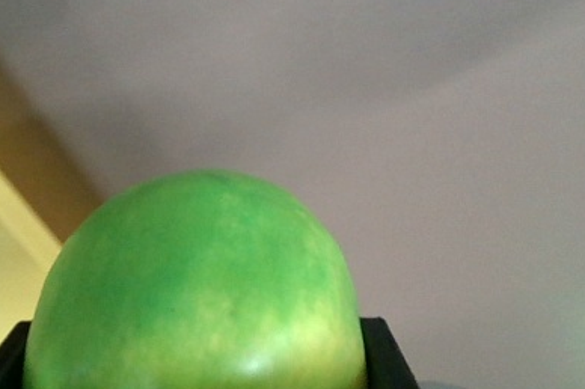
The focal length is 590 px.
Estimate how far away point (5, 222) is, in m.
0.263
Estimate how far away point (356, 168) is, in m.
0.310
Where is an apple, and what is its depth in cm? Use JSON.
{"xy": [193, 329], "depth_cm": 11.4}
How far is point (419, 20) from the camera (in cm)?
26.8
